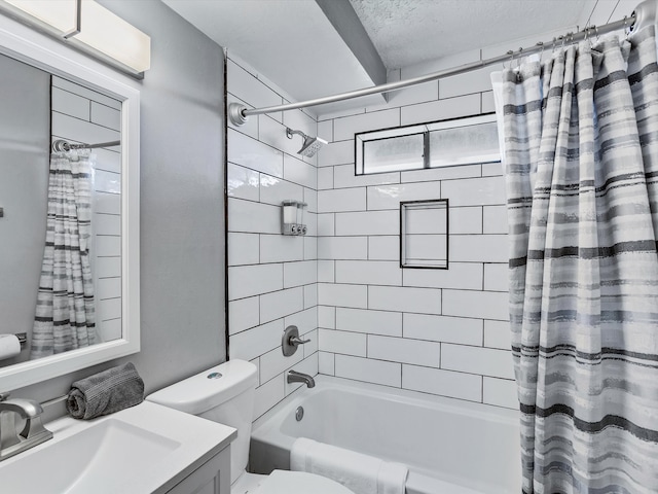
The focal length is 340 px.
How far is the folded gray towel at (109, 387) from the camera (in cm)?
101.7
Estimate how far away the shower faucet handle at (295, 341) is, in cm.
202.0
